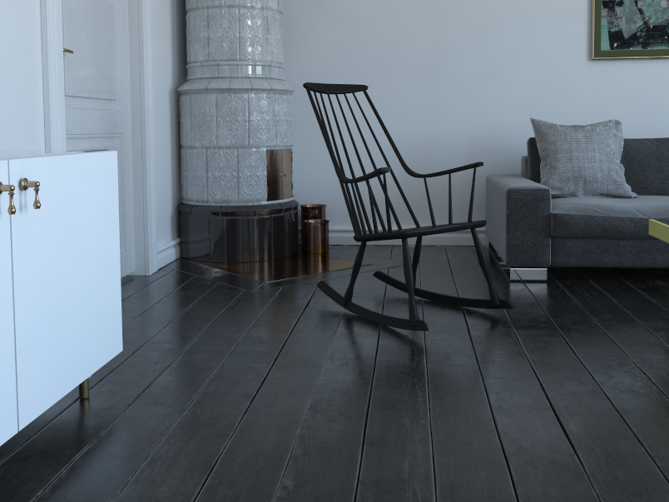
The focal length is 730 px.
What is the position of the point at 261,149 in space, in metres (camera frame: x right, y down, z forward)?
(-0.43, -0.60, 4.32)

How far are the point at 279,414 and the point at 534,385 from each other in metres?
0.79

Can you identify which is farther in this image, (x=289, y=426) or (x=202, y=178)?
(x=202, y=178)

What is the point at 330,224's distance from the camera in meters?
4.97

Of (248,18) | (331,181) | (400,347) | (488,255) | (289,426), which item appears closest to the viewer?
(289,426)

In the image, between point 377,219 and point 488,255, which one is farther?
point 377,219

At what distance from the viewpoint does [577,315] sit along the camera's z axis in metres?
3.09

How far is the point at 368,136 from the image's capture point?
4849mm

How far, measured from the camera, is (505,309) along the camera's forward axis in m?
3.22

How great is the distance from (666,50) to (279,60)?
247 cm

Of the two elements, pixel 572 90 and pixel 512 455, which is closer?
pixel 512 455

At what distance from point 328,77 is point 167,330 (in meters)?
2.45

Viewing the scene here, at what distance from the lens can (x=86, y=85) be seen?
11.0ft

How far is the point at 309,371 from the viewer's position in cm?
245

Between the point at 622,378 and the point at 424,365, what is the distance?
626 mm

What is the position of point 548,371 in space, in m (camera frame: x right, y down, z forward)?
(0.70, 0.39, 2.42)

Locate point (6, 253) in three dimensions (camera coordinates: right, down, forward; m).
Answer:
(-0.71, 0.00, 1.62)

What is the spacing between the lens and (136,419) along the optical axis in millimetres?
2077

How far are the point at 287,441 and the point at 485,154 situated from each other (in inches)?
129

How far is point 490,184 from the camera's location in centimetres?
440

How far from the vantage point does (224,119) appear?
4242 millimetres

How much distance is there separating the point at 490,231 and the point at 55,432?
3.02 meters

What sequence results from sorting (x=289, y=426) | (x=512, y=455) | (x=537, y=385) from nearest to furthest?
(x=512, y=455)
(x=289, y=426)
(x=537, y=385)
